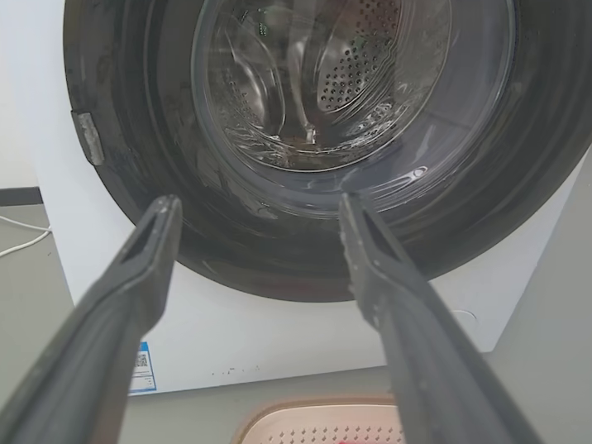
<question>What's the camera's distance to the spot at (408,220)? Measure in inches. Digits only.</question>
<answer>19.0</answer>
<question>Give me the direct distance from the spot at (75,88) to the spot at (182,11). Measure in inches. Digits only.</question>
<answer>4.2</answer>
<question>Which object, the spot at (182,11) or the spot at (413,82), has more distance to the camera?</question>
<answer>spot at (413,82)</answer>
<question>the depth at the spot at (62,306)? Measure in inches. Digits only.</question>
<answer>31.1</answer>
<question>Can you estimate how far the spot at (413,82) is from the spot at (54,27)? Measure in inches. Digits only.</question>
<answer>14.3</answer>
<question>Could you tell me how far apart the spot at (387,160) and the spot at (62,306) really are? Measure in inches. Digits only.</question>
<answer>27.2</answer>
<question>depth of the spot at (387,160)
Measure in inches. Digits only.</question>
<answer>19.4</answer>
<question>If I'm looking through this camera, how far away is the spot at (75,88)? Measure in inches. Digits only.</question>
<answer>12.2</answer>
